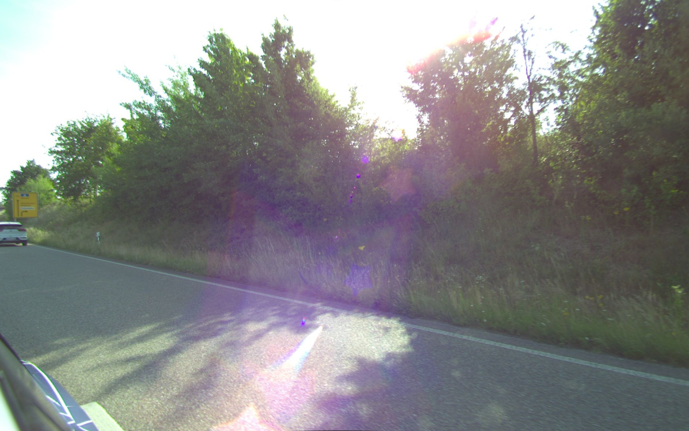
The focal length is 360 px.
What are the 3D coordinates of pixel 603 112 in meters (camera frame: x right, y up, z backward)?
(5.62, 2.09, -7.61)

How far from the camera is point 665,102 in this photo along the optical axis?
6635mm

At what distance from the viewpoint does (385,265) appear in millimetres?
9439

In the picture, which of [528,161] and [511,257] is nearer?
[511,257]

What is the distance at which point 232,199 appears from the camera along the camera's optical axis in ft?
53.7

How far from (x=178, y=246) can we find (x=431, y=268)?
13.8 metres

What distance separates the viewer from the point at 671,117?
6270 mm

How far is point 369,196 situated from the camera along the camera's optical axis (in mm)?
13236

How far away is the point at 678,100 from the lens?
21.9 feet

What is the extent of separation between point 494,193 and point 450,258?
6.55 feet

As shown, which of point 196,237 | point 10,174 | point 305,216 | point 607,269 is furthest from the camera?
point 10,174

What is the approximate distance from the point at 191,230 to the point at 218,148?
5.51 meters

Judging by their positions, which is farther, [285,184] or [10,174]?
[10,174]

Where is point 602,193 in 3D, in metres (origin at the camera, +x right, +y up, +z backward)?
(5.68, 0.44, -7.73)

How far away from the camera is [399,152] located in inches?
517

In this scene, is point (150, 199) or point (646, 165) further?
point (150, 199)

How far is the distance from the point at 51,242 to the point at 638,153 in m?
29.8

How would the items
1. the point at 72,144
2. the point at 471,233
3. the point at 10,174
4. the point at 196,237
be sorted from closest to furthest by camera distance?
the point at 471,233
the point at 196,237
the point at 72,144
the point at 10,174

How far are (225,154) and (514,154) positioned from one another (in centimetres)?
1120

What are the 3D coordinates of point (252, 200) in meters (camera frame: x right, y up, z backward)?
(-3.54, 0.54, -14.68)

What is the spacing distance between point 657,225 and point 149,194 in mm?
22595

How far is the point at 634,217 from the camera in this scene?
7249 millimetres

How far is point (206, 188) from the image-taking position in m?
17.4
